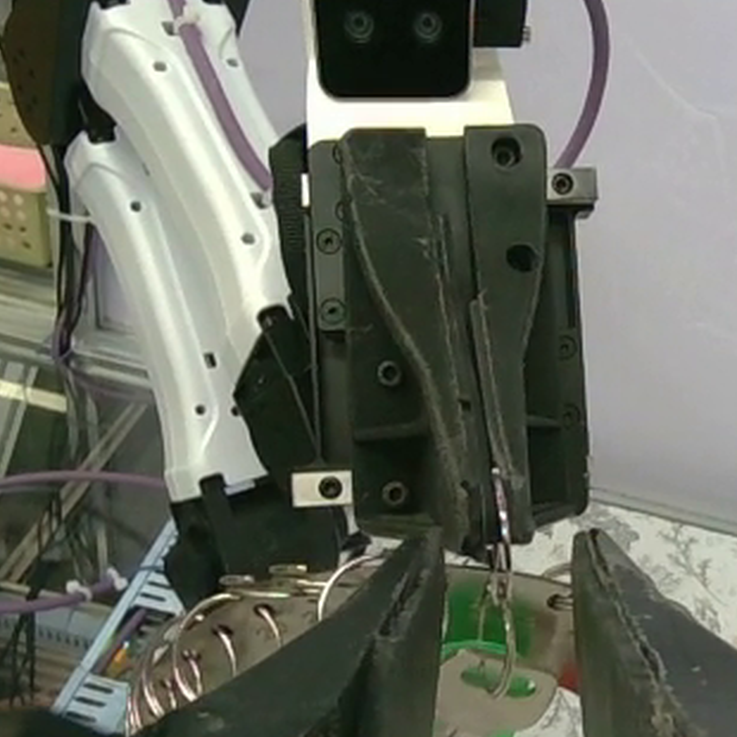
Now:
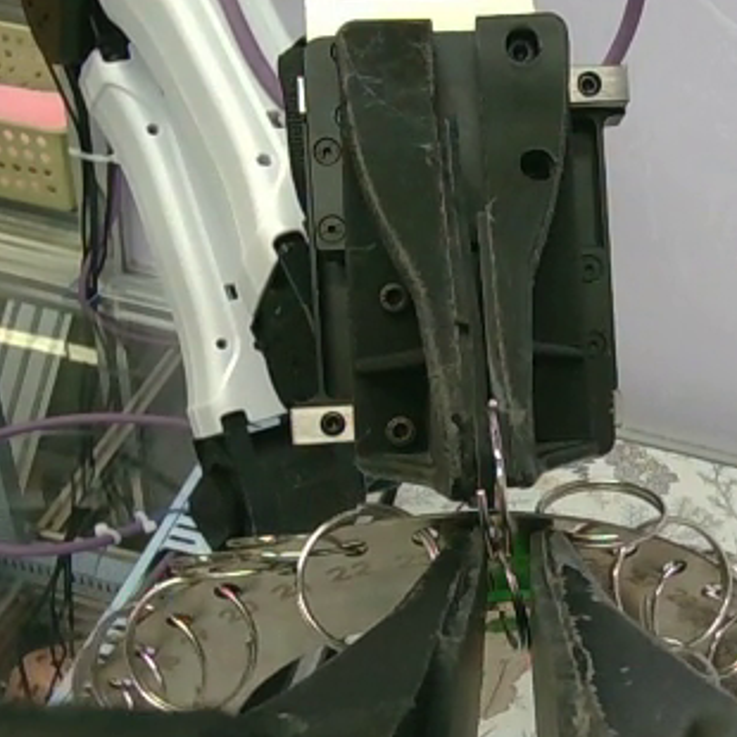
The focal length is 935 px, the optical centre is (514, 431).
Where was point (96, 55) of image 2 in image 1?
[83, 137]
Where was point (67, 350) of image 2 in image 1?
[32, 396]
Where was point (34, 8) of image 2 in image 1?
[23, 92]
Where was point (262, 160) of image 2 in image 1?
[247, 239]
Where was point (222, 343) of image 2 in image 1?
[201, 409]
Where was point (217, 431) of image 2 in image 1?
[195, 494]
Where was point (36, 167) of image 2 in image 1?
[12, 224]
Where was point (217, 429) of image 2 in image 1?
[195, 491]
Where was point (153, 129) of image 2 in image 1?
[136, 206]
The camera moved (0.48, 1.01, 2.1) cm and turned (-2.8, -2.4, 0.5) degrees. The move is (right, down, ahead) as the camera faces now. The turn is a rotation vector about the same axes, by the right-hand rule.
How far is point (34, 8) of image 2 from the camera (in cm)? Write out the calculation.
Match in image 1: (23, 92)
Lens distortion: too large to triangulate
Estimated depth ≈ 44.4 cm
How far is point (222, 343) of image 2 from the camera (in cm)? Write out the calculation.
Match in image 1: (201, 409)
Lens distortion: small
Corrected for the turn = (201, 409) rotated by (2.8, 2.4, -0.5) degrees = (243, 366)
Parallax in y = 366 - 343 = 23 px
Pixels from centre = 366 - 431 = -65 px
Depth = (focal length · move down - pixels from centre · move ahead) / parallax = (935 · 1.01 - (-65) · 2.1) / 23 = (944.35 - (-136.5)) / 23 = 1080.85 / 23 = 47.0 cm
